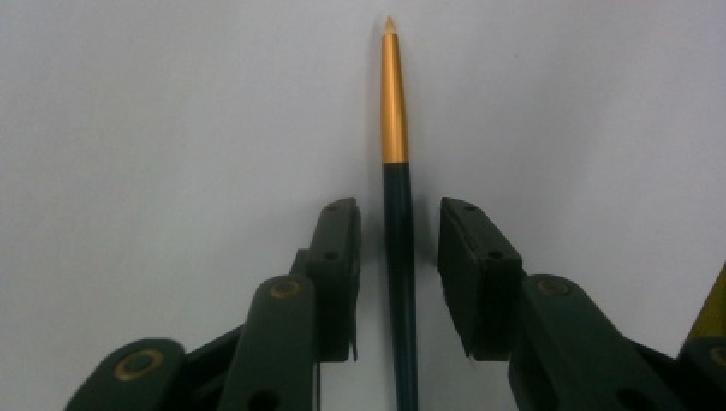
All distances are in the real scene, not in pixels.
Query: How far from pixel (622, 156) is pixel (142, 357)? Roughly is fine.
Result: approx. 14 cm
Query: Any idea how far pixel (307, 112) is from the thin pencil seen at (394, 172)? Roughly is fine.
Result: approx. 3 cm
Query: Depth of the thin pencil seen at (394, 172) from the viewer? Roughly is fine.
Result: approx. 10 cm
Query: For my depth test, please say which of pixel (237, 107) and pixel (142, 357) is the farther object.
Result: pixel (237, 107)
Query: How much distance separates the camera from pixel (170, 142)? Roughly is fine.
Result: approx. 10 cm
